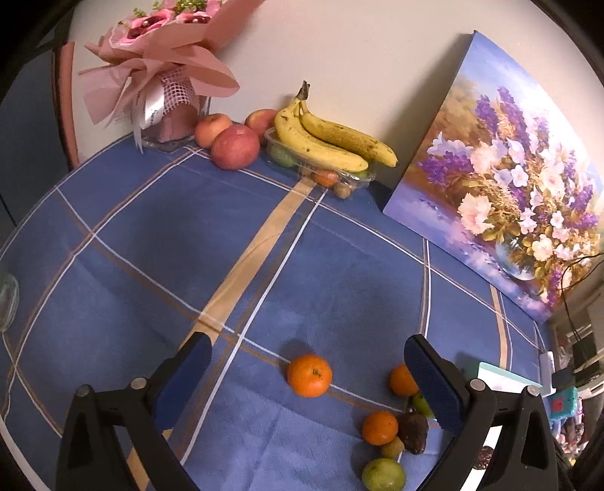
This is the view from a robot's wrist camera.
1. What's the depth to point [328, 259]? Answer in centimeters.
It's roughly 28.0 cm from the lens.
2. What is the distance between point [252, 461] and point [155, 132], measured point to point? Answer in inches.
I get 18.4 in.
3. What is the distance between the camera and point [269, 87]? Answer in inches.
Looks like 13.3 in.
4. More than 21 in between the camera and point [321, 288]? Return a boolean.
False
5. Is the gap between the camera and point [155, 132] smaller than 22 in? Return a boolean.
True
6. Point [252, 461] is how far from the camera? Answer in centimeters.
About 13.9 cm.
